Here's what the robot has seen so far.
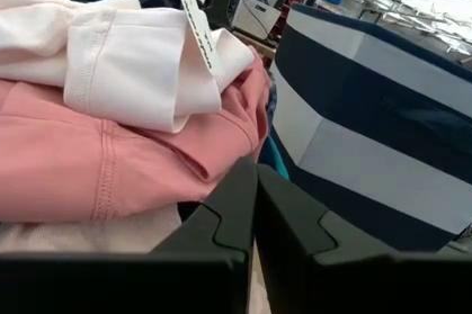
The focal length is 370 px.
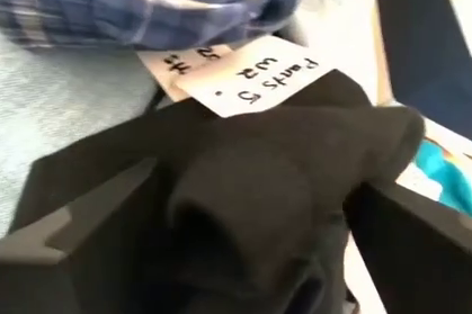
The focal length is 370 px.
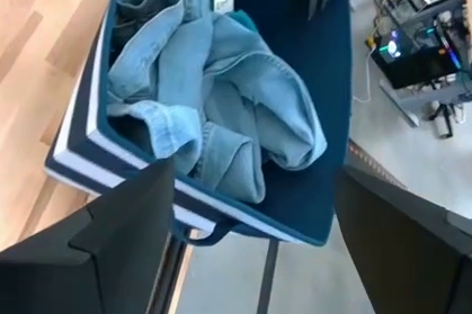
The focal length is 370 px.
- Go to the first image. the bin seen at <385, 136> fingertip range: 323 millimeters
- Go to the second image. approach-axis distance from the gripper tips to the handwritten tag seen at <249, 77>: 25 millimeters
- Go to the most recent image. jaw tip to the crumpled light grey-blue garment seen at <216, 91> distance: 336 millimeters
